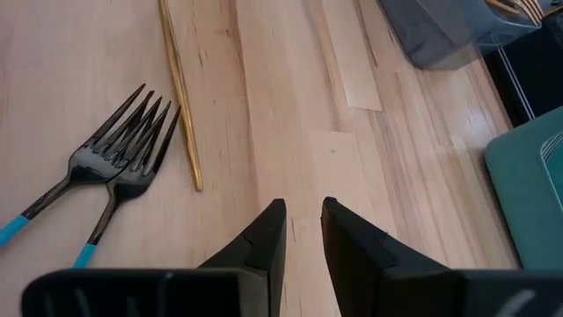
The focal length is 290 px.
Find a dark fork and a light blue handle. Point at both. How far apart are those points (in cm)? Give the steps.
Dark fork: at (127, 186), depth ≈ 14.3 cm
Light blue handle: at (20, 223), depth ≈ 11.6 cm
Gap in the image plane ≈ 3.3 cm
Depth gap = 14.3 - 11.6 = 2.7 cm
Total distance = √(gap in the image plane² + depth gap²) = √(3.3² + 2.7²) = 4.3 cm
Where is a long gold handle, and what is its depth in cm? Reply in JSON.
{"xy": [179, 80], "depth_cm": 17.8}
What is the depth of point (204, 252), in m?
0.151
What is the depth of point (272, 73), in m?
0.217
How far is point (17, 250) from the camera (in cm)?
11.8
